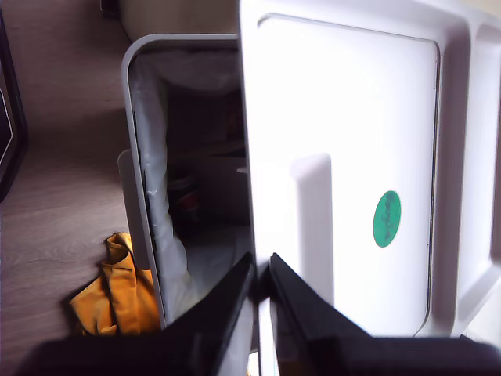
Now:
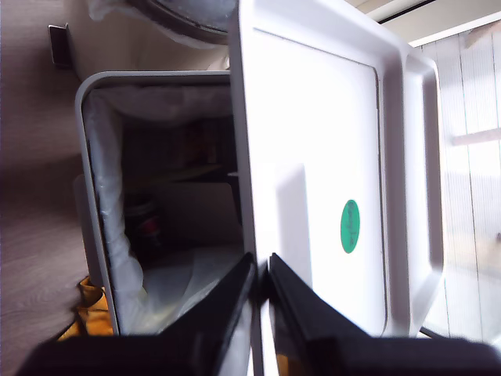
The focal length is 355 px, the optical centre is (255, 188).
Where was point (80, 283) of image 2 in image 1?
[107, 240]
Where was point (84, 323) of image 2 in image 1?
[107, 280]
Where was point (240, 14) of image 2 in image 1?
moved
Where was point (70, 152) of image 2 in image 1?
[109, 107]
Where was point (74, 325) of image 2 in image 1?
[98, 280]
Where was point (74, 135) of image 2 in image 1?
[115, 90]
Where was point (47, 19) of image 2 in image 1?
out of view
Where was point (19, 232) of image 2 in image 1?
[52, 182]
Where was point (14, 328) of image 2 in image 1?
[39, 276]
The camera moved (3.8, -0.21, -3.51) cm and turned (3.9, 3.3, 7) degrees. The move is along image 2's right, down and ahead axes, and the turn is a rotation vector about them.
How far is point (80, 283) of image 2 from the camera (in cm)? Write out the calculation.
In image 1: (107, 240)
Lens distortion: small
Without the rotation = (107, 240) rotated by (-3.9, -3.3, -7) degrees = (89, 286)
Parallax in x = 89 - 80 = 9 px, too small to triangulate
Depth ≈ 87.7 cm
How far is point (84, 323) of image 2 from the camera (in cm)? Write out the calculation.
In image 1: (107, 280)
Lens distortion: small
Without the rotation = (107, 280) rotated by (-3.9, -3.3, -7) degrees = (93, 329)
Parallax in x = 93 - 84 = 9 px, too small to triangulate
Depth ≈ 87.7 cm
